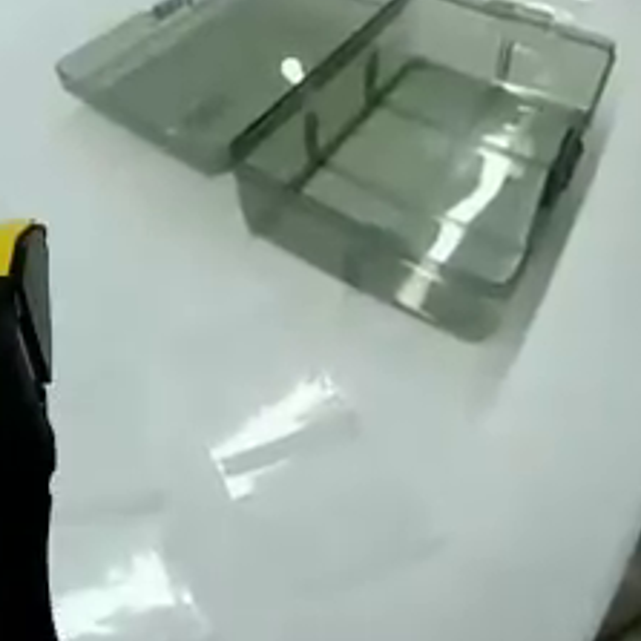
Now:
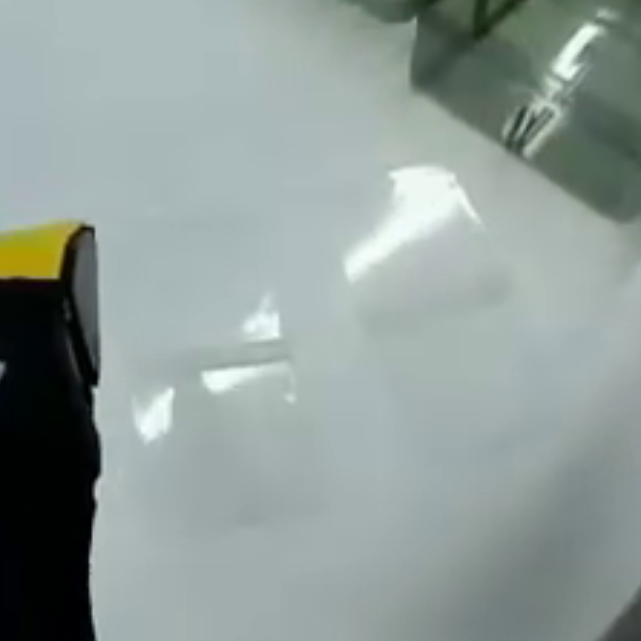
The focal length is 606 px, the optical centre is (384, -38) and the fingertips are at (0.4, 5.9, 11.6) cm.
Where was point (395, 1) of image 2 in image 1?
[213, 154]
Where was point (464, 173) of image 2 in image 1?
[309, 318]
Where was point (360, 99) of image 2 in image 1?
[201, 252]
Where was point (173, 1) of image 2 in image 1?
[20, 169]
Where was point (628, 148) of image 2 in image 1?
[481, 261]
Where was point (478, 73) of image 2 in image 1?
[315, 209]
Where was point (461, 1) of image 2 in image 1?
[278, 146]
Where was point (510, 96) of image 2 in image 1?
[351, 228]
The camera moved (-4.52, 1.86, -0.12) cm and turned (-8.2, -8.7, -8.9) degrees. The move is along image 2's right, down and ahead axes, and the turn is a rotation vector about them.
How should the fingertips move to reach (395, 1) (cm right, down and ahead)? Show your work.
Match in image 1: (213, 154)
Lens distortion: too large to triangulate
Depth by eye ≈ 23.6 cm
Right of the camera = (x − centre x) × depth / focal length = (395 − 384) × 23.6 / 606 = 0.4 cm
Down from the camera = (y − centre y) × depth / focal length = (1 − (-38)) × 23.6 / 606 = 1.5 cm
Offset = (right, down, depth) − fingertips = (0.4, 1.5, 23.6) − (0.4, 5.9, 11.6) = (0.0, -4.4, 12.0) cm
Between the fingers? no
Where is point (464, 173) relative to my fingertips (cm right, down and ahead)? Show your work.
Match in image 1: (309, 318)
Lens distortion: too large to triangulate
Depth by eye ≈ 21.7 cm
Right of the camera ≈ 3.0 cm
Down from the camera ≈ 7.9 cm
Offset = (right, down, depth) − fingertips = (3.0, 7.9, 21.7) − (0.4, 5.9, 11.6) = (2.6, 2.0, 10.1) cm
Between the fingers? no
